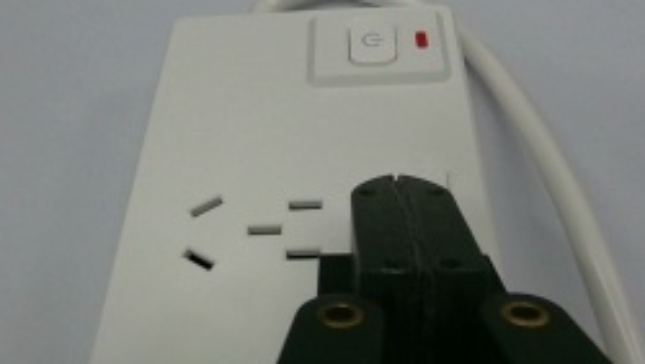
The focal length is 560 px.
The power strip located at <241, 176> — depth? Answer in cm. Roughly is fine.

roughly 14 cm

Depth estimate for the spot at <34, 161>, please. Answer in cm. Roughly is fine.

roughly 18 cm

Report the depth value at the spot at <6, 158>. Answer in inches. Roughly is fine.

roughly 7 in

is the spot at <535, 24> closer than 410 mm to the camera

yes

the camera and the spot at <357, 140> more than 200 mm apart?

no

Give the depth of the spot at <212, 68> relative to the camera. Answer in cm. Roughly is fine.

roughly 16 cm

